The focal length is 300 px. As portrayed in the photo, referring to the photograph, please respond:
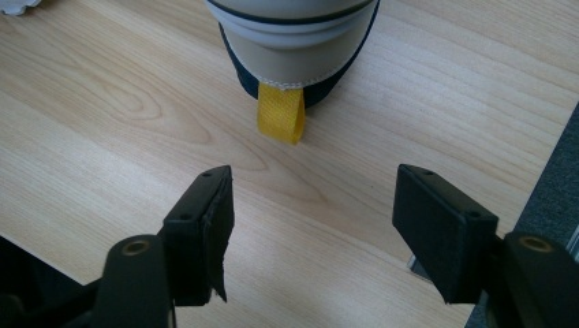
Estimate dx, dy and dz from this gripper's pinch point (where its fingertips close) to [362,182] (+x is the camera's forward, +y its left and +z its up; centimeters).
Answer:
(6.4, -3.5, -0.5)

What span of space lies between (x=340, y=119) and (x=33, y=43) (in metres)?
0.213

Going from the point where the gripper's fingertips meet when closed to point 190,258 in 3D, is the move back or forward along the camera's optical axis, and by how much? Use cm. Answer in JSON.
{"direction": "back", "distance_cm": 4.3}

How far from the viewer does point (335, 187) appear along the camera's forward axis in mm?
178

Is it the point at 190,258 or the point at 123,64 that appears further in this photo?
the point at 123,64

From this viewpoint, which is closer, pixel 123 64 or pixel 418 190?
pixel 418 190

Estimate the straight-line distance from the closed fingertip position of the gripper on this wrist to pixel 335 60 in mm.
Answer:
47

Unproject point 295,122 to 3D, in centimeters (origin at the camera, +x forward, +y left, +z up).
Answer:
(14.3, -0.3, 2.0)

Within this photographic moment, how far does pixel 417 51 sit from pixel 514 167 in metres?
0.088

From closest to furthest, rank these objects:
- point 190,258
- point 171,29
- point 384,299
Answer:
point 190,258
point 384,299
point 171,29

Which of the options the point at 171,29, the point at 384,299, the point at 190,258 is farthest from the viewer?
the point at 171,29

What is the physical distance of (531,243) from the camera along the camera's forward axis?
66mm

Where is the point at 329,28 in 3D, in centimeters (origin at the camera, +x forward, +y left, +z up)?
(8.7, -1.2, 4.0)

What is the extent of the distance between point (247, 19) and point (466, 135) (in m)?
0.148

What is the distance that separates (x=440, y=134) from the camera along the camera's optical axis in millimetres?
174

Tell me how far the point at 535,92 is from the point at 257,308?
0.678 feet

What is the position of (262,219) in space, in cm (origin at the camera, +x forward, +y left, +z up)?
(18.0, 1.6, -3.4)

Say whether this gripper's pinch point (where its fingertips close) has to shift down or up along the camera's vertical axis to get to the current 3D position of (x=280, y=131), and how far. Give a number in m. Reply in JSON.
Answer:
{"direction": "up", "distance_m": 0.022}

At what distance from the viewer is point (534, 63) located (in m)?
0.172

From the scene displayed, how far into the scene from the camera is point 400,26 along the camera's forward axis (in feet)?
0.590

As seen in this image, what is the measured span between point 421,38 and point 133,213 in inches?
8.19

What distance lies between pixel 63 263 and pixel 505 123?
285 millimetres

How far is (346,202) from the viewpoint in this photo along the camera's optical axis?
0.177 meters

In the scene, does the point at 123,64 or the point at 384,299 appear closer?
the point at 384,299

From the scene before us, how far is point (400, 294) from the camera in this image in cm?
17.1

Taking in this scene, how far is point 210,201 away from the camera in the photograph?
7.9 cm

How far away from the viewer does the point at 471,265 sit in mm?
72
